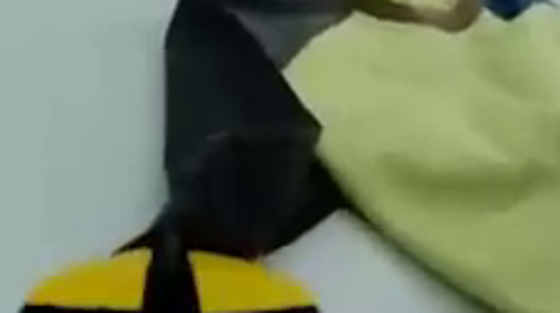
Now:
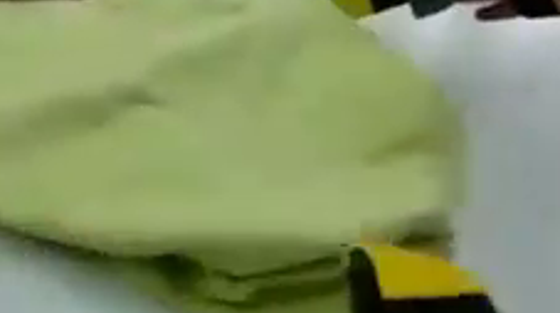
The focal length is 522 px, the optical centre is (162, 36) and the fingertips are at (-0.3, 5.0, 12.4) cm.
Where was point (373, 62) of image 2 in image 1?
out of view
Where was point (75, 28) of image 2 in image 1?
[451, 63]
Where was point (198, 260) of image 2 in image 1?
out of view
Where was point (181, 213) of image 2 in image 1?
out of view
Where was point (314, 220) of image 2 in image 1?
out of view
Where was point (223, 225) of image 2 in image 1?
out of view
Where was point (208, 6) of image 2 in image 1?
out of view
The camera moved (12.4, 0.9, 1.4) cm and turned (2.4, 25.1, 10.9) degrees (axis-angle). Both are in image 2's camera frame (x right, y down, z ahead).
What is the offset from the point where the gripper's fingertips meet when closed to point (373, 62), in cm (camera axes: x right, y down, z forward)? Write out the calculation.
Match in image 1: out of view, so can't triangulate
Depth by eye: about 25.8 cm
Right of the camera: about 11.1 cm
Down from the camera: about 1.4 cm
Offset = (right, down, depth) - fingertips = (11.1, 1.4, 25.8) - (-0.3, 5.0, 12.4) = (11.4, -3.6, 13.4) cm
Between the fingers? no
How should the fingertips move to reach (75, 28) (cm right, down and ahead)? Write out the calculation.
Match in image 1: (451, 63)
Lens distortion: too large to triangulate
Depth by eye: about 31.4 cm
Right of the camera = (x - centre x) * depth / focal length = (75 - 162) * 31.4 / 522 = -5.2 cm
Down from the camera = (y - centre y) * depth / focal length = (28 - 36) * 31.4 / 522 = -0.5 cm
Offset = (right, down, depth) - fingertips = (-5.2, -0.5, 31.4) - (-0.3, 5.0, 12.4) = (-4.9, -5.5, 19.0) cm
Between the fingers? no
